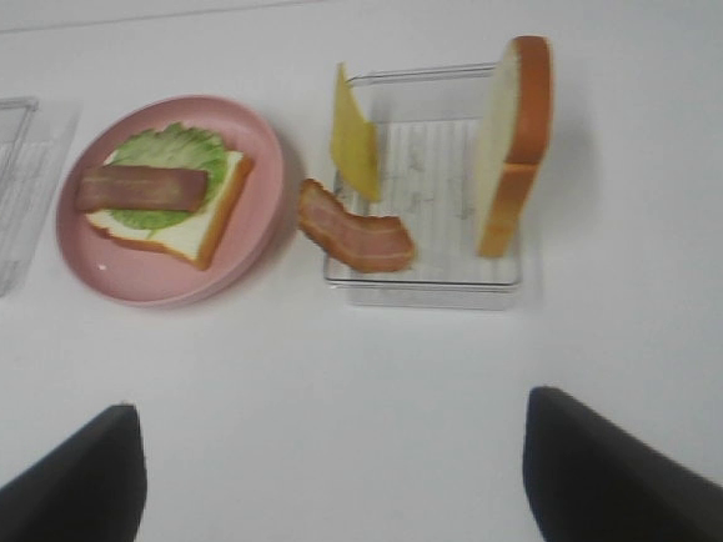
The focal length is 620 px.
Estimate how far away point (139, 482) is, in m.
0.12
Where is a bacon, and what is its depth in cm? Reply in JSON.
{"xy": [375, 244], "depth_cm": 47.4}
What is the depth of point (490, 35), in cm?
55.5
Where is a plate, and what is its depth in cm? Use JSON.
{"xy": [141, 277], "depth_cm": 51.7}
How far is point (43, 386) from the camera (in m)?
0.50
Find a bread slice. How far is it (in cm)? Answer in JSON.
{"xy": [516, 121], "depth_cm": 35.4}
